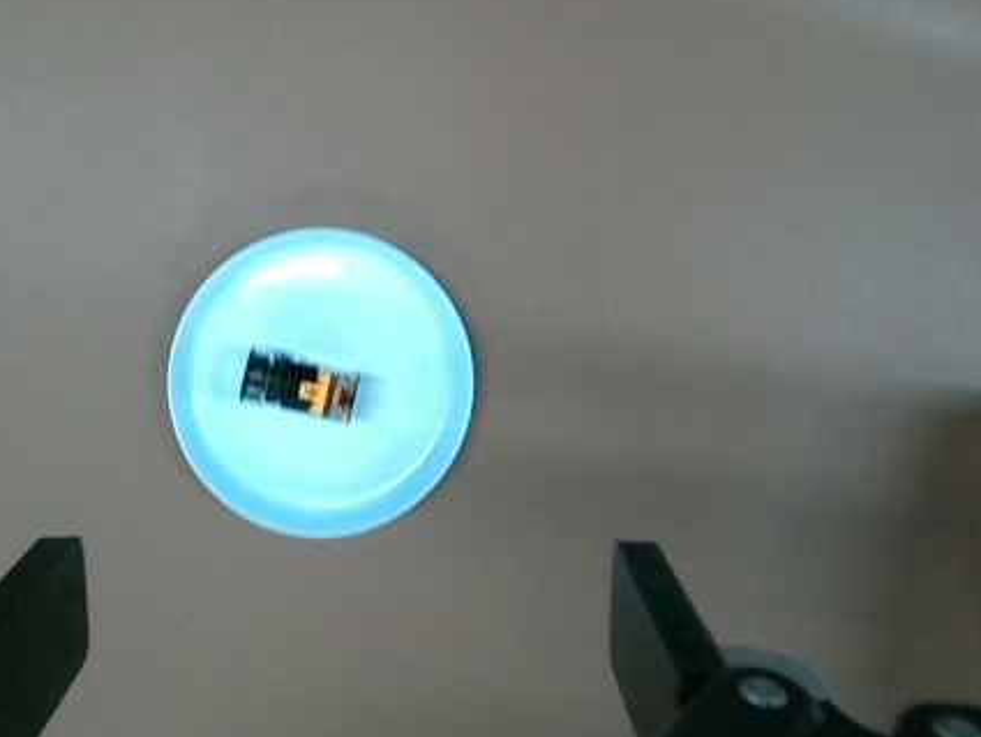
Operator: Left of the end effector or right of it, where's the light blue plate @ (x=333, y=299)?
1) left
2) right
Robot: 1) left
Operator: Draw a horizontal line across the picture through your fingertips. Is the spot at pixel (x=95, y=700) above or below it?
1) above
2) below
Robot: 2) below
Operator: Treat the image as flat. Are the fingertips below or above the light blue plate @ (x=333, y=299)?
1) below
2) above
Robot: 1) below
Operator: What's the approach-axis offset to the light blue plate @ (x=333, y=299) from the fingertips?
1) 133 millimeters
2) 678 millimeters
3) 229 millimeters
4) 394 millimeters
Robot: 4) 394 millimeters
